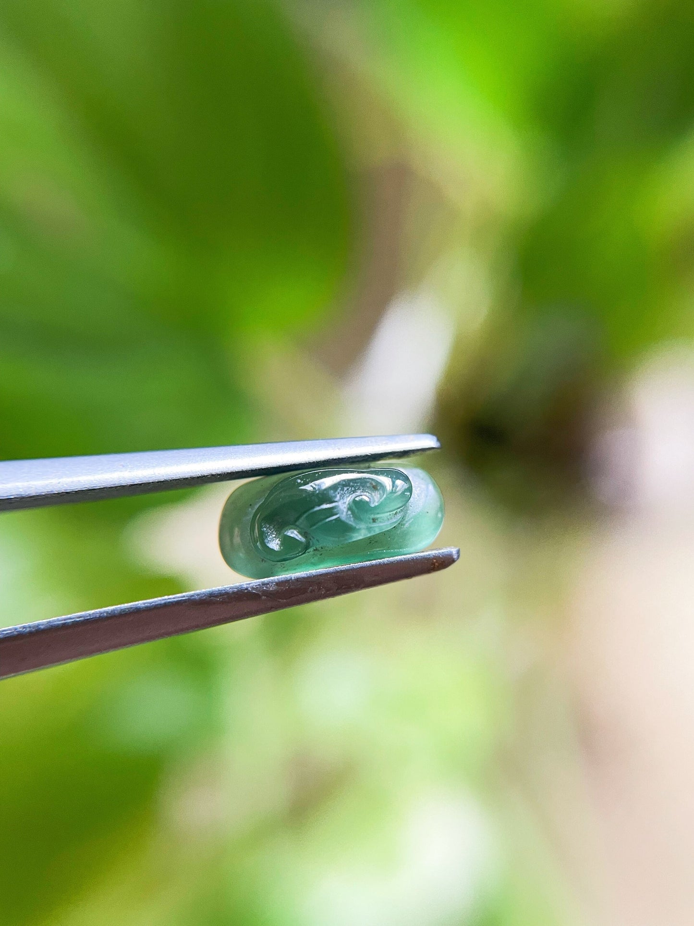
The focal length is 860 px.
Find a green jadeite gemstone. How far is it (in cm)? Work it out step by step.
Position in the image: (328, 520)
Endpoints: (219, 534), (441, 503)
Apparent size = √((441 - 219)² + (534 - 503)²) = 224 px
Real size ≈ 1.1 cm
Distance from the camera = focal length × real size / apparent size = 860 × 1.1 / 224 = 4.2 cm
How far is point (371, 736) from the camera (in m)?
0.057
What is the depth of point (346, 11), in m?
0.053
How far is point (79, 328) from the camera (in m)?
0.055
